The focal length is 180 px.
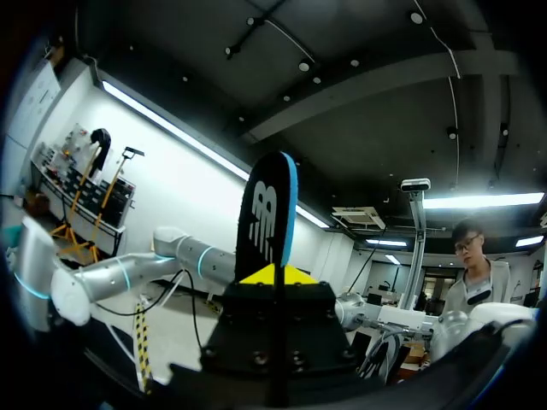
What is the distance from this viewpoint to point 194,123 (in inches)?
106.11

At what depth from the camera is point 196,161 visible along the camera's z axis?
9.966 ft

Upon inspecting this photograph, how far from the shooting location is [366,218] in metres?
3.598

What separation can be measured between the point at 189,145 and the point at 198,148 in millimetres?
301

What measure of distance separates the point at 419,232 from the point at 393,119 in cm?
215.2

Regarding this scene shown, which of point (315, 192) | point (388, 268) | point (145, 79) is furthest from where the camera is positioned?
point (388, 268)

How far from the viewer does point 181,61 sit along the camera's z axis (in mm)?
2039

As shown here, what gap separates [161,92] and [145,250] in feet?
9.026

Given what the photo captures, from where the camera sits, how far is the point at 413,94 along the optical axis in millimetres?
1411

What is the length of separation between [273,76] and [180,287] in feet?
12.751

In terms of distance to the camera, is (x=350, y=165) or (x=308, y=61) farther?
(x=350, y=165)

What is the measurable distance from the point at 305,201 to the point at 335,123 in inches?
77.73

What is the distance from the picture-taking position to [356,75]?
135.1cm

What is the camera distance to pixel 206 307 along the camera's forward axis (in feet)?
8.291

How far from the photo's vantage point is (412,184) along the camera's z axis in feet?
1.270

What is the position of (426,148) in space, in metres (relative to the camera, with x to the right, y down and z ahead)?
(2.350, -0.835, 2.005)

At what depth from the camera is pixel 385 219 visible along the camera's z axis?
3922mm

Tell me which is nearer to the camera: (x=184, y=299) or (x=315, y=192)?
(x=184, y=299)

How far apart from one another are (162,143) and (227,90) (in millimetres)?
1486

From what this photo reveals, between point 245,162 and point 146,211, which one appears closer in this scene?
point 146,211

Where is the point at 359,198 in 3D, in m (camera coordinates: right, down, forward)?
(1.974, -0.066, 4.023)

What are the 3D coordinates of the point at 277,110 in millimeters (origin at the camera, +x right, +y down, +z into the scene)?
(1, -1310, 2371)

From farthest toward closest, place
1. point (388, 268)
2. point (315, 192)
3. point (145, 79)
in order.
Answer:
point (388, 268) → point (315, 192) → point (145, 79)
